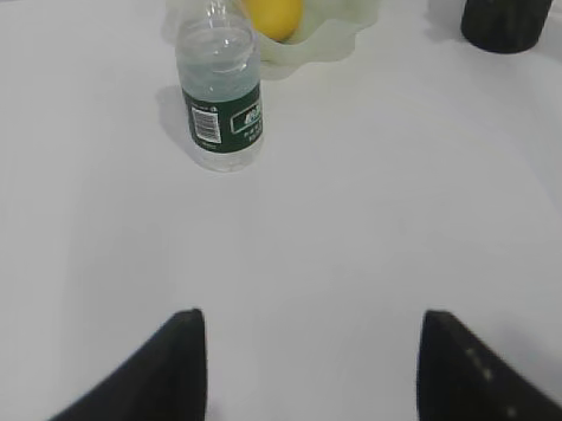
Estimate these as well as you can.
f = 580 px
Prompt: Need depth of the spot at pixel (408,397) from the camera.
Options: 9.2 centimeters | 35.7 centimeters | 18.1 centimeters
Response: 35.7 centimeters

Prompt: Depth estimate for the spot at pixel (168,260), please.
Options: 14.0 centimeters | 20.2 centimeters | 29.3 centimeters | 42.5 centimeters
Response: 42.5 centimeters

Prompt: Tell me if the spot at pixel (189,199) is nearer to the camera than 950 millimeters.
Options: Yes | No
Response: Yes

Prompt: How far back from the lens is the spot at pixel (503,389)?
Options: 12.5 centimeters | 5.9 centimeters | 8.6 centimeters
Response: 8.6 centimeters

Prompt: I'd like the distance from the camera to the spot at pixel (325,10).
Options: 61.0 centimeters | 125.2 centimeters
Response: 61.0 centimeters

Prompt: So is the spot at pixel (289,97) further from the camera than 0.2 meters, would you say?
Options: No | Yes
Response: Yes

